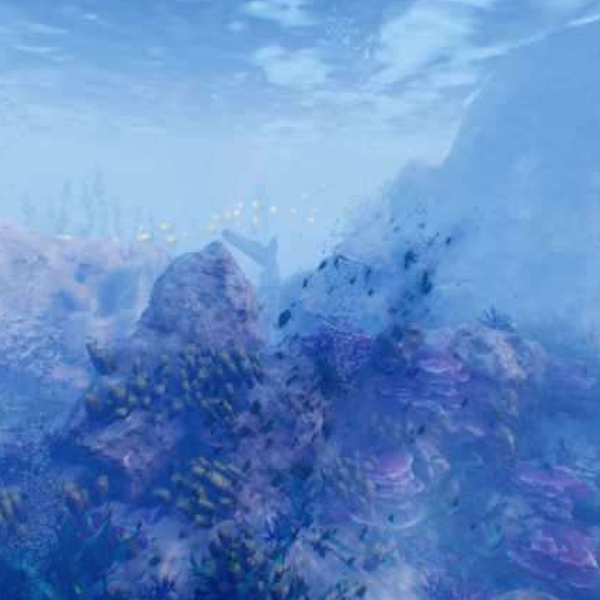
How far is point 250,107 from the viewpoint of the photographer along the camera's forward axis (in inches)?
1273

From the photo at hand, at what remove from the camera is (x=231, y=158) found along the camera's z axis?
2054 inches

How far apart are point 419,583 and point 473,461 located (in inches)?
86.5

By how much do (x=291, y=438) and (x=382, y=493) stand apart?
175cm

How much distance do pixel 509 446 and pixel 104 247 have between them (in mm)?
14708

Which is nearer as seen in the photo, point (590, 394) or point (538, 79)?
point (590, 394)

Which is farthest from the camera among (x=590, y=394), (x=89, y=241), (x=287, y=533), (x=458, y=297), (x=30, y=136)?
(x=30, y=136)

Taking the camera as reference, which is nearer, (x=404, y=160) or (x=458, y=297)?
(x=458, y=297)

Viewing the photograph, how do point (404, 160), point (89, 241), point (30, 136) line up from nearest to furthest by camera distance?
1. point (89, 241)
2. point (30, 136)
3. point (404, 160)

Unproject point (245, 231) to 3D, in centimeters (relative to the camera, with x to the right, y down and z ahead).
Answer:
(-626, -787, 5212)

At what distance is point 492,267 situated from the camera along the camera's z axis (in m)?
21.4

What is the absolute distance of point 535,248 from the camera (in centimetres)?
1964

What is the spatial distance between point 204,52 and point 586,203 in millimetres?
17850

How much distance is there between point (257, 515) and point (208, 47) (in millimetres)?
20192

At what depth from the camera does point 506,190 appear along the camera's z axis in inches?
831

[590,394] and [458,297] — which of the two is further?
[458,297]

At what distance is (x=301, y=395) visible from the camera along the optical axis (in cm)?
791

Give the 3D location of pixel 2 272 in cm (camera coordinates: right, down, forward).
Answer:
(-897, -82, 1353)

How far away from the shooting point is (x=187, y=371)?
8.40 metres

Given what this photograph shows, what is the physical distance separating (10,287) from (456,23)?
18.3 meters

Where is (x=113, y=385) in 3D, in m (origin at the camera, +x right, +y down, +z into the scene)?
(-3.01, 1.37, 7.28)

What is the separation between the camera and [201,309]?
29.7ft

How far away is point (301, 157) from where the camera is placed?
61.5 metres
